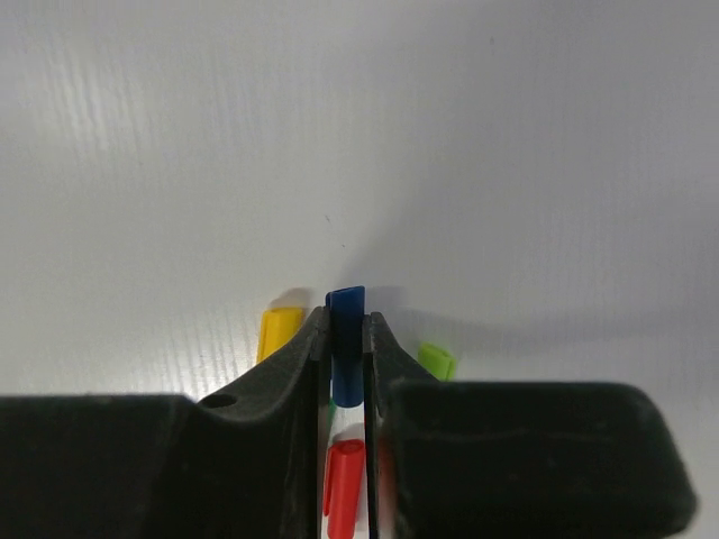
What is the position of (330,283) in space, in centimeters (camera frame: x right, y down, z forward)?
(-1.3, 0.6, 16.0)

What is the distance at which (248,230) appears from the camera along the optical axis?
159mm

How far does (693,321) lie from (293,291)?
144mm

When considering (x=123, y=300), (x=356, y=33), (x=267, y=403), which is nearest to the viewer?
(x=267, y=403)

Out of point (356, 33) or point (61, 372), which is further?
point (61, 372)

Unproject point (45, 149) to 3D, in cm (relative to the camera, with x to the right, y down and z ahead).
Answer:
(-11.6, -4.2, 15.7)

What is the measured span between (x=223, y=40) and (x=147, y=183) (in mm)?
56

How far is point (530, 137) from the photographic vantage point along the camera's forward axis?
14.8 centimetres

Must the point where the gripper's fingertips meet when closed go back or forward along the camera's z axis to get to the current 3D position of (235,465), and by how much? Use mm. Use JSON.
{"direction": "back", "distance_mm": 104}

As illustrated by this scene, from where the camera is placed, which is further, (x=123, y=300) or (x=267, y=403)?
(x=123, y=300)

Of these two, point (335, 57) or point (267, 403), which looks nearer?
point (267, 403)

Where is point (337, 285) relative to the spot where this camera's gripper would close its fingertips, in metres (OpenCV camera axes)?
(-0.008, -0.010, 0.011)

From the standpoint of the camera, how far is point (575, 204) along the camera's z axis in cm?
15.1

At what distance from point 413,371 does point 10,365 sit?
0.17 m

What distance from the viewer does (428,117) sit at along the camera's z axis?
149mm

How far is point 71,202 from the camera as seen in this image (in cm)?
16.0

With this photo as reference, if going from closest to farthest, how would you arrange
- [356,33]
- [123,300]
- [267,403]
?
[267,403]
[356,33]
[123,300]

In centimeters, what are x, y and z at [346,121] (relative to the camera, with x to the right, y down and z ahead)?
(-0.7, -4.9, 15.0)

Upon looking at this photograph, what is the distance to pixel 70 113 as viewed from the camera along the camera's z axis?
0.15 meters

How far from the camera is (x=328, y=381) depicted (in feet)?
0.41

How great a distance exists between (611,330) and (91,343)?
19.6 centimetres

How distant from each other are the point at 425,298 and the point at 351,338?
3.3 cm

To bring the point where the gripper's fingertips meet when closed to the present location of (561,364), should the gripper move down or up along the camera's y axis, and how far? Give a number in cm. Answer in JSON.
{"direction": "down", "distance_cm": 1.9}

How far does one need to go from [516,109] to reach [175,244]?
0.13 metres

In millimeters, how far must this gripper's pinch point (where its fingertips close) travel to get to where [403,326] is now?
21

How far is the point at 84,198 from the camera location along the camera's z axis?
0.523 feet

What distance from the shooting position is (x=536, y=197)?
0.497 feet
